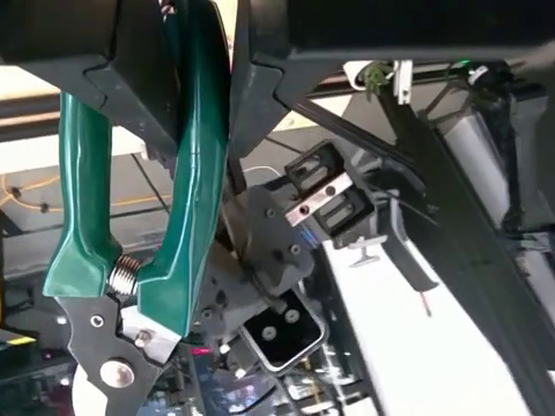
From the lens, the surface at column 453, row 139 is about 3030 millimetres away.
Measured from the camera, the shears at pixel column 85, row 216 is 107 millimetres away.
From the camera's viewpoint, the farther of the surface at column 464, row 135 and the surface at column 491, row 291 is the surface at column 464, row 135.
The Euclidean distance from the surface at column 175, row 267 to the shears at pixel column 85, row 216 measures 32 millimetres.
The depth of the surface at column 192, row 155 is 94 millimetres.
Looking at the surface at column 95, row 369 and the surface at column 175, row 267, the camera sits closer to the surface at column 175, row 267.
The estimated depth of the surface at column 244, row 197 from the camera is 211 millimetres.
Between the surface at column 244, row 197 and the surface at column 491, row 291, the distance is 469 millimetres.
